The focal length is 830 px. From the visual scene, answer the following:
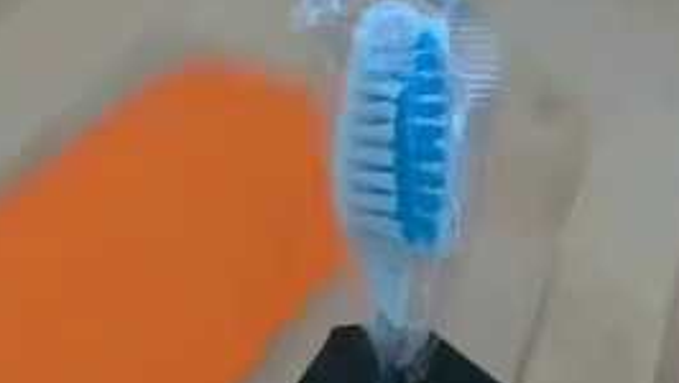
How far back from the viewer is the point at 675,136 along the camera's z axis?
0.380 metres

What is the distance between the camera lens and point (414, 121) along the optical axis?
88 mm

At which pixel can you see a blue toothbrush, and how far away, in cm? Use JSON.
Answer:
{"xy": [402, 131], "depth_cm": 8.8}

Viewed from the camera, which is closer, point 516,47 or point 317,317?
point 317,317

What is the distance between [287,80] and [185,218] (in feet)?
0.276

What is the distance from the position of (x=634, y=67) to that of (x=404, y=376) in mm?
349

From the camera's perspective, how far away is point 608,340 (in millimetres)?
299

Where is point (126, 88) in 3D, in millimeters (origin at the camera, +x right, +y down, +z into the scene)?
(-81, -39, 312)

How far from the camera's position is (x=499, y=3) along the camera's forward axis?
1.335ft

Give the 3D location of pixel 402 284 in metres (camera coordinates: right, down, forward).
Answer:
(0.007, 0.010, 0.089)

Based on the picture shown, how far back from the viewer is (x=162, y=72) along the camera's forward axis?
12.58 inches

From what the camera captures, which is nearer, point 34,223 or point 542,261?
point 34,223

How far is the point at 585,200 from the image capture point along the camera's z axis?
339 mm

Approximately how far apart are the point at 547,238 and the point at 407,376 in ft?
0.794

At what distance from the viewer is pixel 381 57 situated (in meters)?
0.089

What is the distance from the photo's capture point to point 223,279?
0.270 m

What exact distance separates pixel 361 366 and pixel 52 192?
0.674 feet

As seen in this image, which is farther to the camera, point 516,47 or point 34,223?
point 516,47
